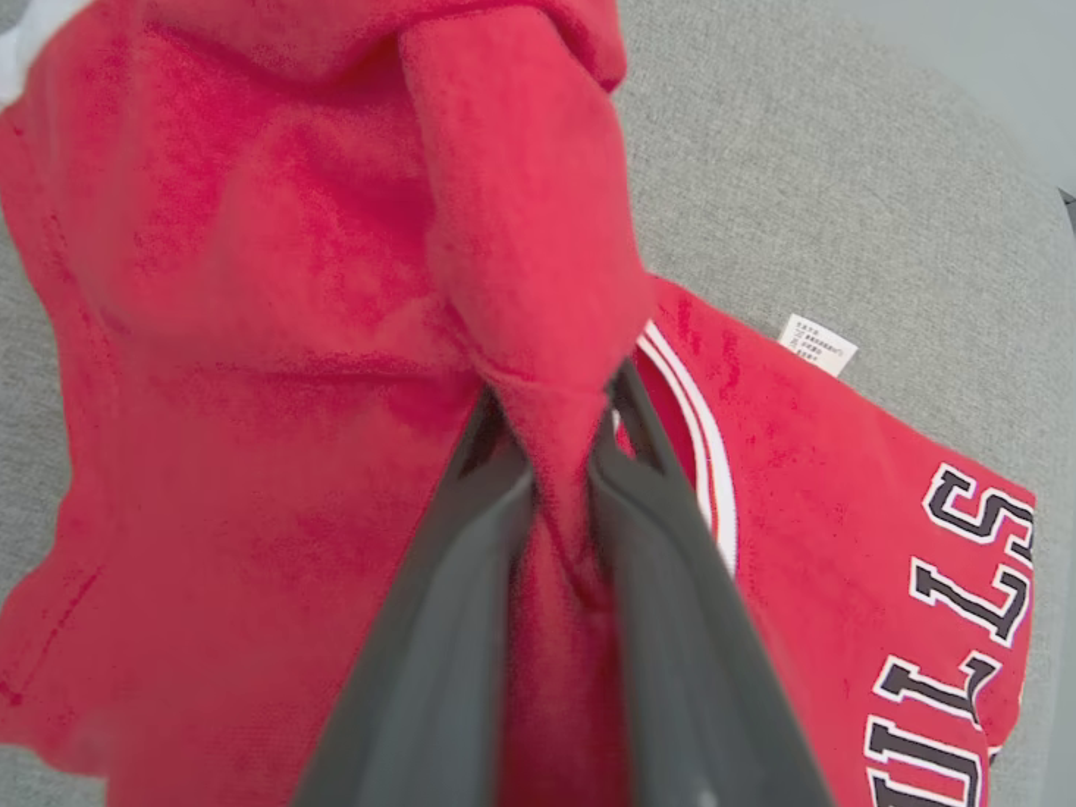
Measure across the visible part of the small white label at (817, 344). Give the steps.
Real size ≈ 2.5 cm
Endpoints: (785, 326), (848, 362)
Size in the image = sqrt((848 - 785)^2 + (362 - 326)^2) = 73 px
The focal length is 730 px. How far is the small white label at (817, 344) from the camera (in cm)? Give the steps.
Depth = focal length * real size / size in the image = 730 * 2.5 / 73 = 25.0 cm
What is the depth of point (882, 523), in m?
0.23
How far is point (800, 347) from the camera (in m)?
0.24
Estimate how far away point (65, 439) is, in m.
0.18
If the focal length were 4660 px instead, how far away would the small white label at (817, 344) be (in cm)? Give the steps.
Depth = focal length * real size / size in the image = 4660 * 2.5 / 73 = 159.6 cm
